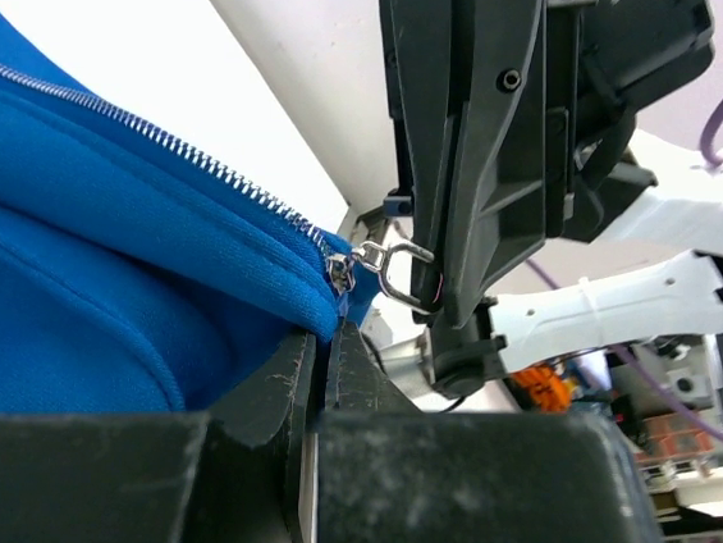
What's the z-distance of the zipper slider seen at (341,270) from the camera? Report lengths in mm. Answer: approx. 149 mm
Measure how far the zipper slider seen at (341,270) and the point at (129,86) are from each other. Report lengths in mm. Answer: approx. 382 mm
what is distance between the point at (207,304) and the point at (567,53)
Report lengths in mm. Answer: approx. 154 mm
